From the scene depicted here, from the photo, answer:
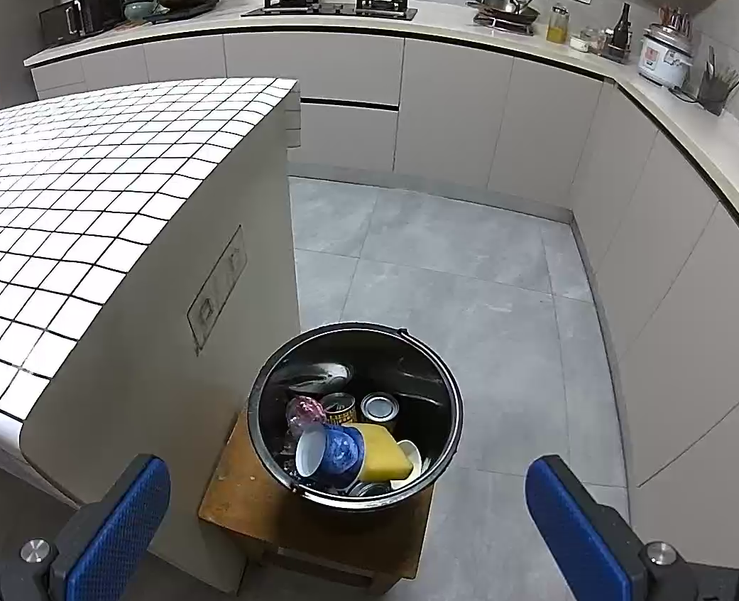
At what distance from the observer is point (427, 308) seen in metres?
1.530

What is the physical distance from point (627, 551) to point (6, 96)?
9.604 ft

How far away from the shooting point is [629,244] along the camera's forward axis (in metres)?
1.302

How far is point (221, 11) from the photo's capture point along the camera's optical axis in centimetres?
173.8

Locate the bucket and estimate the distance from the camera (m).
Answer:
[440, 369], 0.517 m

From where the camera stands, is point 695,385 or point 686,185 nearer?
point 695,385

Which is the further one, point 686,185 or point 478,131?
point 478,131

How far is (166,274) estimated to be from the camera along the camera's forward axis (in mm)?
415

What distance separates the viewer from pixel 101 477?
32.5 cm

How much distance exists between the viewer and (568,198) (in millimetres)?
1877

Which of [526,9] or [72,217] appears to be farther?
[526,9]

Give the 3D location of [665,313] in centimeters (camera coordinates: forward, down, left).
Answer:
(103.2, 2.1, -84.4)

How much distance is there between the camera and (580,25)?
5.635 ft

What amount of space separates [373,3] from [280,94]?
1433 millimetres

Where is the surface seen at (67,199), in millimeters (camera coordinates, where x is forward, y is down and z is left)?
(408, -124, 346)

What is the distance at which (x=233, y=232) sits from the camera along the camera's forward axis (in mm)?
608

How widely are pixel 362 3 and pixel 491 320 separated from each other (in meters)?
1.491

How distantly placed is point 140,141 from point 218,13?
1.728 meters
